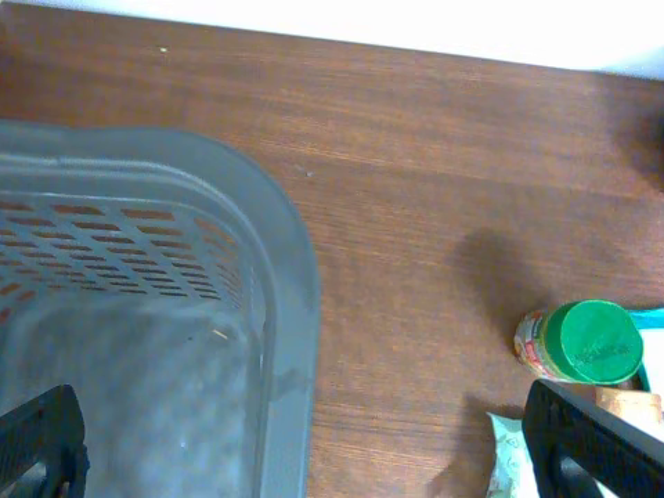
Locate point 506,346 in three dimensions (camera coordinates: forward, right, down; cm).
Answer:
(44.7, 17.0, 9.5)

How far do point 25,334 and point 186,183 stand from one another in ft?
1.07

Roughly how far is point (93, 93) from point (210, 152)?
0.41 meters

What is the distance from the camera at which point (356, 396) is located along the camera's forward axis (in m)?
0.42

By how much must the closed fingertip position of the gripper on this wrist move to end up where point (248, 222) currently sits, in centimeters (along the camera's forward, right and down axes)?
(6.9, -2.4, -4.4)

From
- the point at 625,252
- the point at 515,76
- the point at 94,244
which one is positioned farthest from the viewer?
the point at 515,76

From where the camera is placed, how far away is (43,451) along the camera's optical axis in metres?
0.08

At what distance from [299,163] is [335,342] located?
0.19m

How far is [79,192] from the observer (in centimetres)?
18.6

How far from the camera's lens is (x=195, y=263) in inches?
11.34

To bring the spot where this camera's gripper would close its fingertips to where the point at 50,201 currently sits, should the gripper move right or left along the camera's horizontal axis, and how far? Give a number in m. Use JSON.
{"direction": "left", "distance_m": 0.122}

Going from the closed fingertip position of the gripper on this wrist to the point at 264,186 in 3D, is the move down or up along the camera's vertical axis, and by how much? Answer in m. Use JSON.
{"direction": "up", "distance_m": 0.057}

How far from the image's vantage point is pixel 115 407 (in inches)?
14.97

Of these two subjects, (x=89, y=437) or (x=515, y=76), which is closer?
(x=89, y=437)

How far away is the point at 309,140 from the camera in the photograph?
19.27 inches

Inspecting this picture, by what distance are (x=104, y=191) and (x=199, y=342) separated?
0.24m

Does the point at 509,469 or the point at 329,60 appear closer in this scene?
the point at 509,469

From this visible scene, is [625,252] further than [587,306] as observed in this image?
Yes

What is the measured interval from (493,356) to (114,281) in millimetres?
353

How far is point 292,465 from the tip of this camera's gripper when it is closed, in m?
0.06

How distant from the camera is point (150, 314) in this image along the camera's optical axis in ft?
1.31

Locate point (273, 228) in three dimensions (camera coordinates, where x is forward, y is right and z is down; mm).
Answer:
(163, -22, -7)

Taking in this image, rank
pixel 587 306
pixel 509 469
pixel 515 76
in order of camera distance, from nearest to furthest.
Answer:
pixel 587 306
pixel 509 469
pixel 515 76

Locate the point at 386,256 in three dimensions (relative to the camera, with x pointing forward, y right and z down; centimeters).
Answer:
(46.2, 5.5, 0.8)

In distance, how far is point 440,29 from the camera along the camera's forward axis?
19.38 inches

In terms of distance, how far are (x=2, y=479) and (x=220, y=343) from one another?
33.5 cm

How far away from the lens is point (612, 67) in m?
0.52
